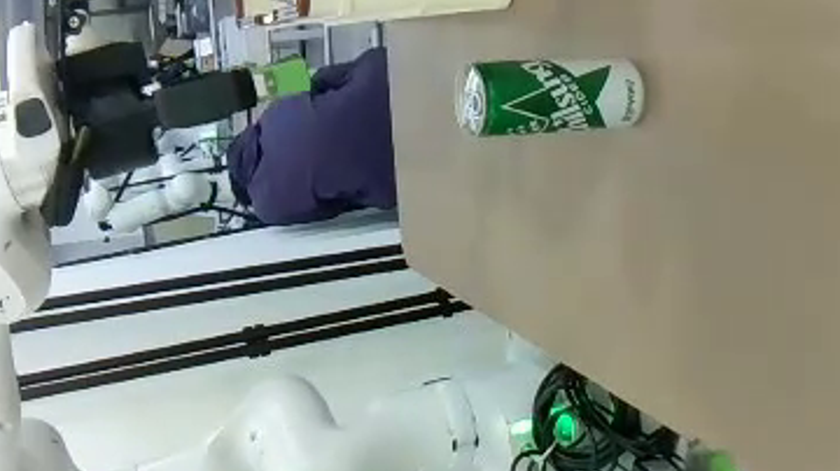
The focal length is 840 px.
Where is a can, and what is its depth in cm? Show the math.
Pixel: (507, 99)
Opposite edges: (550, 61), (550, 131)
Span in the image = 131 − 61 = 70 px
True span ≈ 5.2 cm
Depth = focal length × true span ÷ span in the image = 840 × 5.2 ÷ 70 = 62.4 cm
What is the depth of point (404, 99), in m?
1.086
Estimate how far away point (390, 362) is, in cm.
173.8
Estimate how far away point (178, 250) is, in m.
1.917
